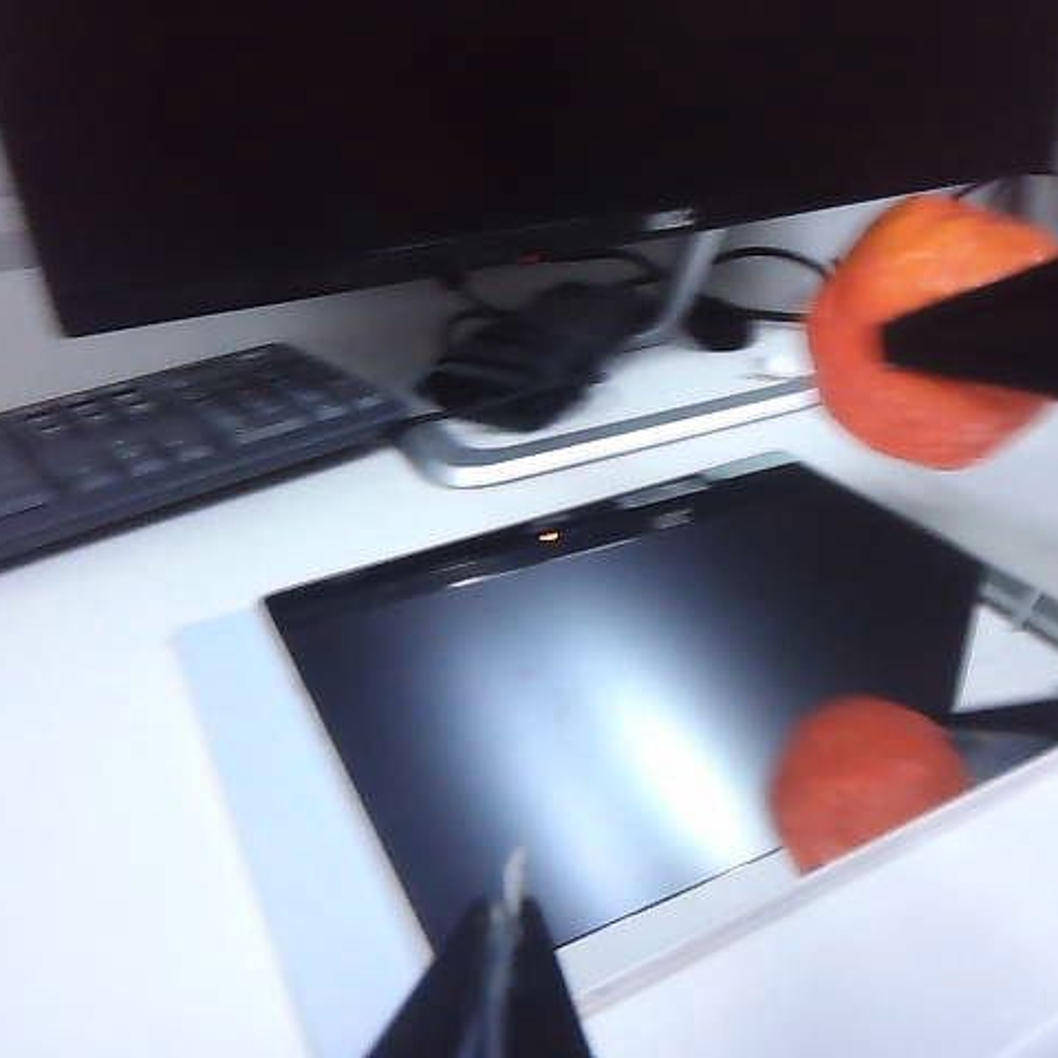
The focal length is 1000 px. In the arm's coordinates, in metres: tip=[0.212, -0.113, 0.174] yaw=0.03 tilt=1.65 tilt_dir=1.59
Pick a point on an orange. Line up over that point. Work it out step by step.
Orange: at (929, 254)
Going straight down, the gripper lands: below the picture
Error right in the picture ~ 0.093 m
Error up in the picture ~ 0.198 m
Picture right, in the arm's axes = (cos(yaw), sin(yaw)) = (cos(0.03), sin(0.03)) = (1.000, 0.030)
Picture up, in the arm's axes = (-sin(yaw), cos(yaw)) = (-0.030, 1.000)
Move = error right * picture right + error up * picture up = 0.093 * (1.000, 0.030) + 0.198 * (-0.030, 1.000) = (0.087, 0.201) m
Target = tip + move = (0.212, -0.113) + (0.087, 0.201) = (0.299, 0.088) m
Distance to move = sqrt(0.087**2 + 0.201**2) = 0.219 m
Lined up to begin with (within 0.02 m)? 0.219 >= 0.02, so no
